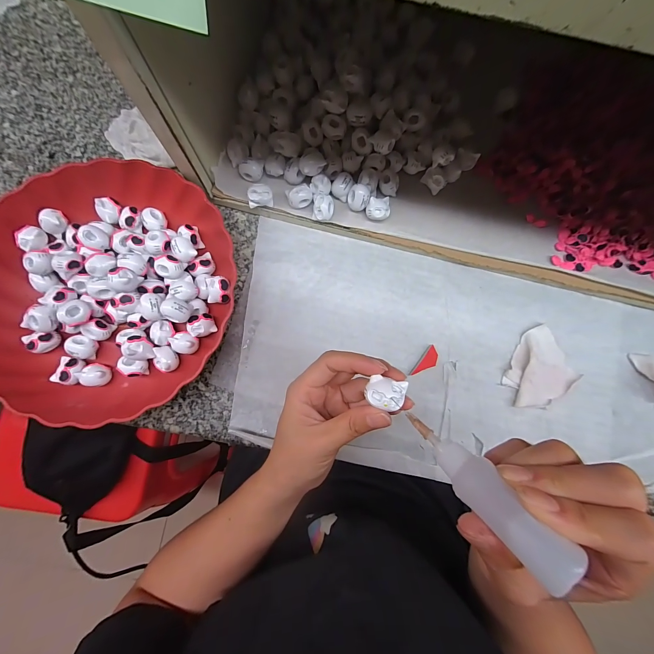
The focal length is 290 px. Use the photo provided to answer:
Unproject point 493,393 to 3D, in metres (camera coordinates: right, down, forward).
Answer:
(0.175, 0.070, 0.308)

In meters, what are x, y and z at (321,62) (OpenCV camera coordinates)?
(-0.006, -0.275, 0.304)

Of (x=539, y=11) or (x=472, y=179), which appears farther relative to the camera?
(x=472, y=179)

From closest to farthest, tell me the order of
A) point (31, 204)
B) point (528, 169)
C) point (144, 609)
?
1. point (144, 609)
2. point (31, 204)
3. point (528, 169)

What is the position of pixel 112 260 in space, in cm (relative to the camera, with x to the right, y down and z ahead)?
(-20.9, -6.5, 28.5)

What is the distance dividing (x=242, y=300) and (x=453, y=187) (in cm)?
26.7

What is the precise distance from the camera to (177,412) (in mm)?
296

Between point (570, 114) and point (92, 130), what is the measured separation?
55.9 centimetres

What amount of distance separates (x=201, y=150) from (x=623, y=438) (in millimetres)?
521

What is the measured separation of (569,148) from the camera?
31.8 centimetres

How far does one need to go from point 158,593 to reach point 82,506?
16.06 inches

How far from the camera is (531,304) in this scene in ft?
1.05

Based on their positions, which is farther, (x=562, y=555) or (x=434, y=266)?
(x=434, y=266)

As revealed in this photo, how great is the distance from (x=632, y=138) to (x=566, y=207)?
0.312ft

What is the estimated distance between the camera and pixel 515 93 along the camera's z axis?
34.6 centimetres

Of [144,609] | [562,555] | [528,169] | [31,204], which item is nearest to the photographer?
[562,555]

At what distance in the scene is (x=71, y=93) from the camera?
0.36 meters

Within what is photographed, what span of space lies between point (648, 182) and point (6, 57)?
0.78 meters

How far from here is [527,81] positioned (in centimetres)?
34.7

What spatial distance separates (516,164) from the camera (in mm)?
328

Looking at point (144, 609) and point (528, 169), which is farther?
point (528, 169)

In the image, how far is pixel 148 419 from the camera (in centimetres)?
29.4

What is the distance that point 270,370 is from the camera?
11.80 inches
